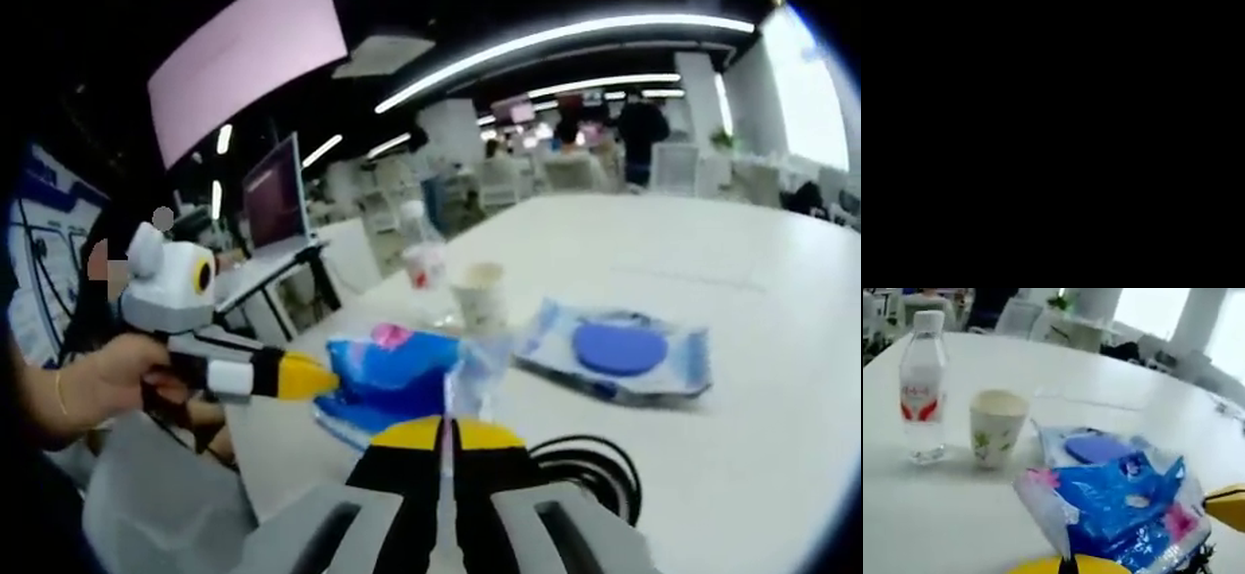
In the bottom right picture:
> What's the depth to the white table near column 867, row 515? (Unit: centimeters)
It's roughly 18.4 cm from the lens.
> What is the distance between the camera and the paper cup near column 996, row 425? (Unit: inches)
10.0 in or so.
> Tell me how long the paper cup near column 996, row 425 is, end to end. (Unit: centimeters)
I'd say 9.6 cm.
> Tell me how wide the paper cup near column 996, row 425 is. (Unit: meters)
Probably around 0.058 m.
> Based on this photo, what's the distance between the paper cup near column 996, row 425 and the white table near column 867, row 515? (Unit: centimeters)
Best guess: 17.6 cm.
